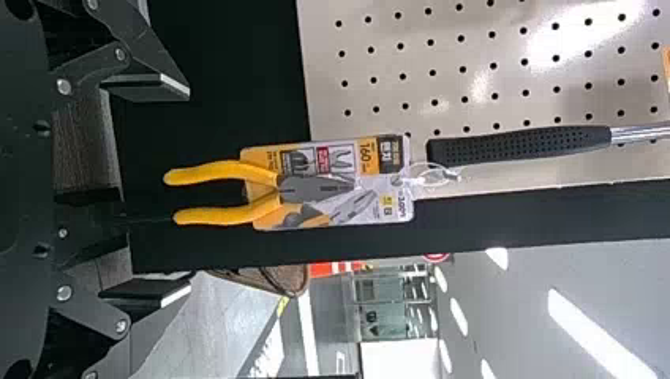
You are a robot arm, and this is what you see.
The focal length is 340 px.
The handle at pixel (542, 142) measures 0.8 in across.
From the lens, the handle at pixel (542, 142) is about 10.4 in away.
